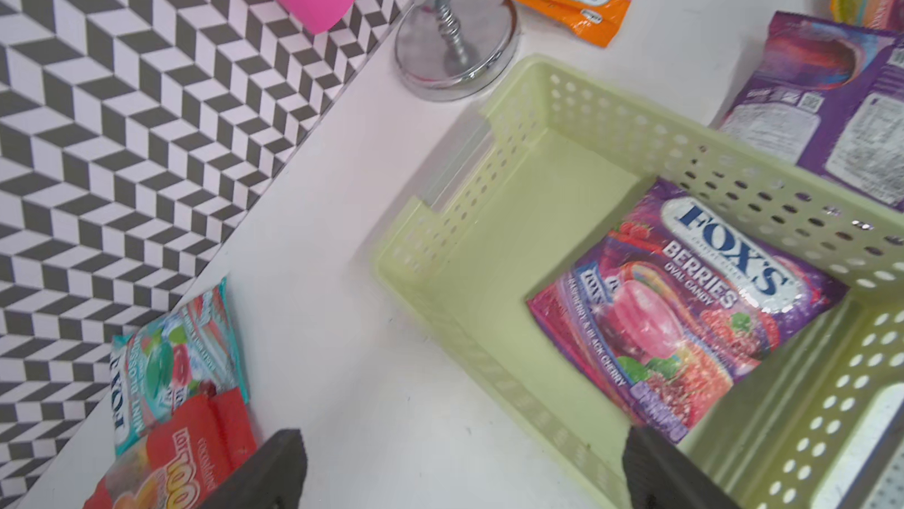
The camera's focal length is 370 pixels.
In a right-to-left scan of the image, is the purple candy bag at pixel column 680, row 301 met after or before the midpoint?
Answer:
before
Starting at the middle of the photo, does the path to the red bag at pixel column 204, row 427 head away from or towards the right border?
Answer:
away from
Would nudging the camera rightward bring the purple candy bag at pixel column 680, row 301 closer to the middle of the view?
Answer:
yes
